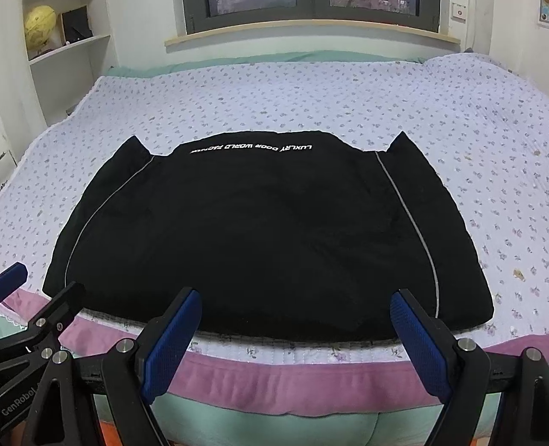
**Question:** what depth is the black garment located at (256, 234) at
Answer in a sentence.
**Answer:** Along the camera's viewing axis, the black garment located at (256, 234) is 242 mm out.

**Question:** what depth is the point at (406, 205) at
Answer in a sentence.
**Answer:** Along the camera's viewing axis, the point at (406, 205) is 270 mm out.

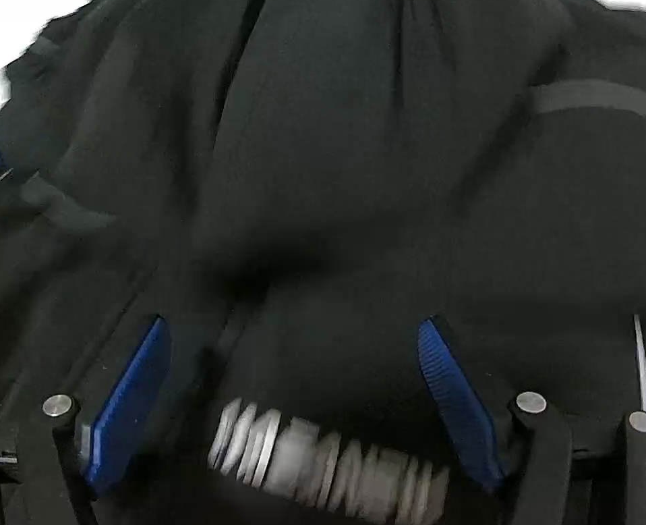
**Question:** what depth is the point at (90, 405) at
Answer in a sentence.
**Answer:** Along the camera's viewing axis, the point at (90, 405) is 69 mm out.

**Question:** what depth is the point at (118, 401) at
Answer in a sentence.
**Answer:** Along the camera's viewing axis, the point at (118, 401) is 73 mm out.

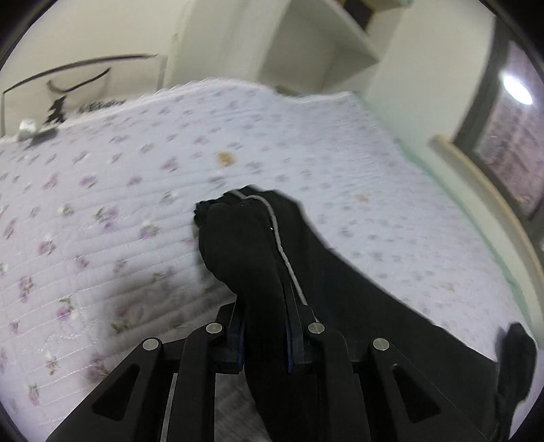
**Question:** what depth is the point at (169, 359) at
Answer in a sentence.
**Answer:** Along the camera's viewing axis, the point at (169, 359) is 61 mm out.

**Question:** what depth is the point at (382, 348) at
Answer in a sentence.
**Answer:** Along the camera's viewing axis, the point at (382, 348) is 63 mm out.

